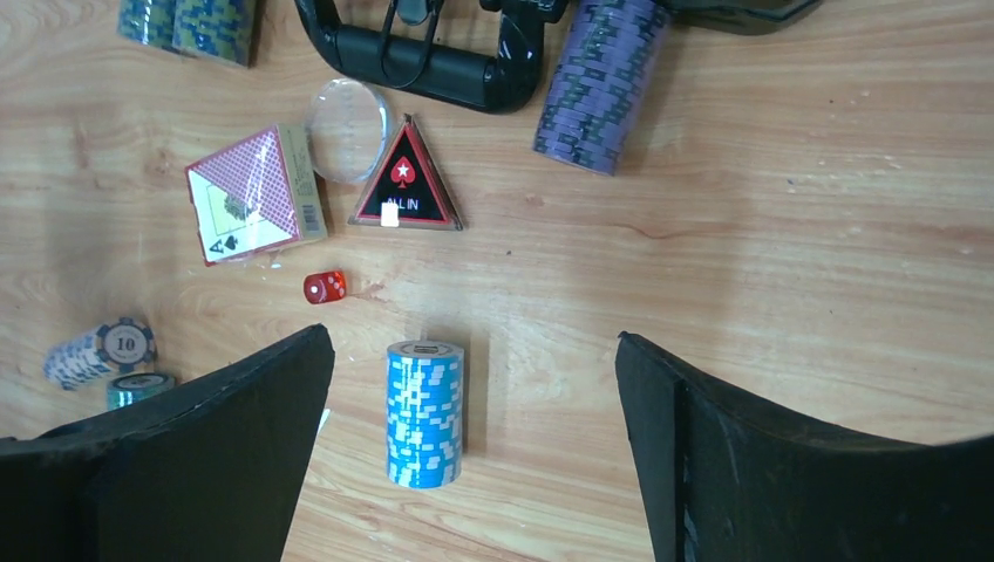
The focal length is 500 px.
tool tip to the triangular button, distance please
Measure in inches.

About 5.6 inches straight-line.

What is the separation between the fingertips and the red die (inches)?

Roughly 6.5 inches.

